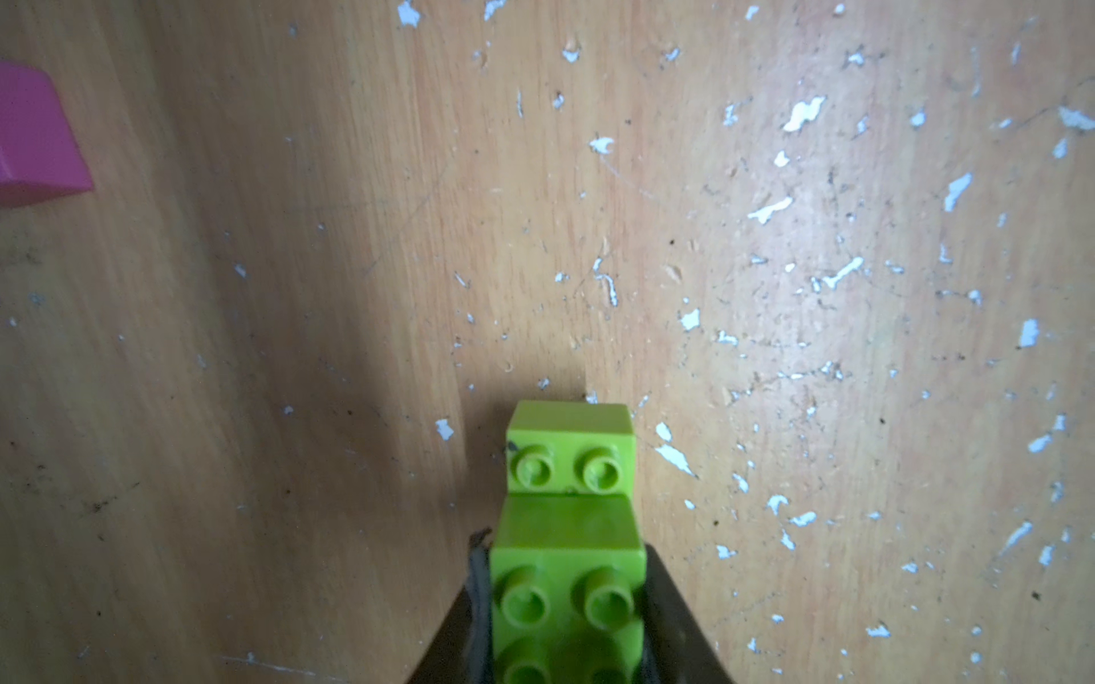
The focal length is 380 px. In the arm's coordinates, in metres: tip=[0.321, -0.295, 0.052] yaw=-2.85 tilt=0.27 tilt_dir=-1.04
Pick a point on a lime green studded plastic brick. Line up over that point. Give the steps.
Lime green studded plastic brick: pixel (568, 552)
Where the gripper would land: (561, 564)
Error right in the image: about 0.003 m
Error up in the image: about 0.019 m
Image right, in the arm's axes = (cos(yaw), sin(yaw)) = (cos(-2.85), sin(-2.85)) = (-0.958, -0.287)
Image up, in the arm's axes = (-sin(yaw), cos(yaw)) = (0.287, -0.958)
Move = error right * image right + error up * image up = 0.003 * (-0.958, -0.287) + 0.019 * (0.287, -0.958) = (0.003, -0.019) m
Goal = tip + move = (0.321, -0.295) + (0.003, -0.019) = (0.324, -0.314) m
Distance to move = sqrt(0.003^2 + (-0.019)^2) = 0.019 m
Lined up already (within 0.02 m)? 0.019 < 0.02, so yes
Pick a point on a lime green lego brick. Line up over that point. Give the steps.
Lime green lego brick: pixel (568, 440)
Where the gripper would land: (561, 564)
Error right in the image: about 0.002 m
Error up in the image: about 0.031 m
Image right, in the arm's axes = (cos(yaw), sin(yaw)) = (cos(-2.85), sin(-2.85)) = (-0.958, -0.287)
Image up, in the arm's axes = (-sin(yaw), cos(yaw)) = (0.287, -0.958)
Move = error right * image right + error up * image up = 0.002 * (-0.958, -0.287) + 0.031 * (0.287, -0.958) = (0.007, -0.030) m
Goal = tip + move = (0.321, -0.295) + (0.007, -0.030) = (0.328, -0.325) m
Distance to move = sqrt(0.007^2 + (-0.030)^2) = 0.031 m
Lined up already (within 0.02 m)? 0.031 >= 0.02, so no
